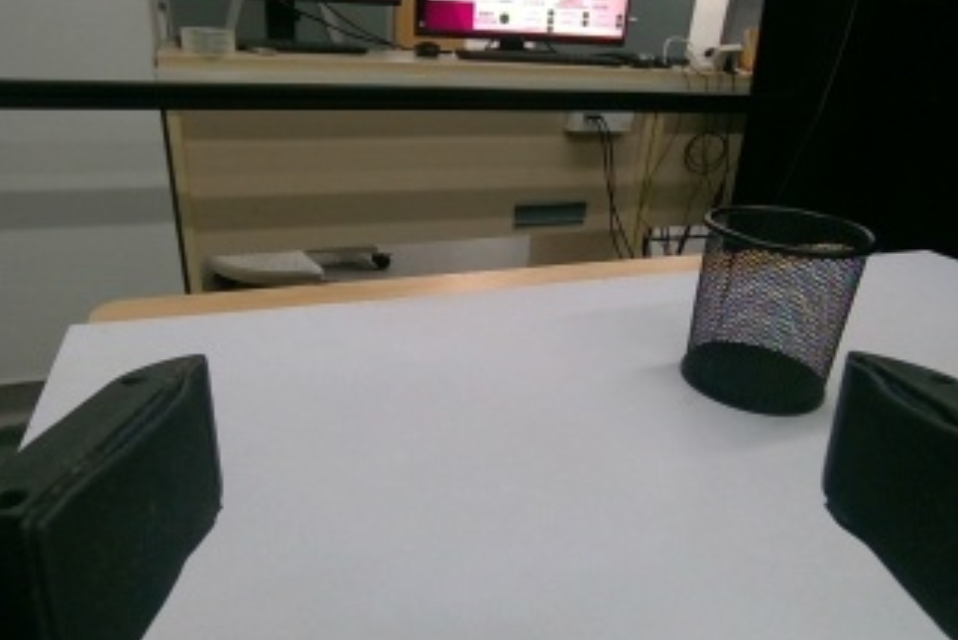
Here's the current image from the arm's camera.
Could you figure out which of the cup located at <783, 254> and the monitor located at <507, 13> is farther away?
A) the cup B) the monitor
=> B
I'm curious how long the cup located at <783, 254> is.
A) 0.236 m B) 0.124 m C) 0.034 m D) 0.065 m
=> B
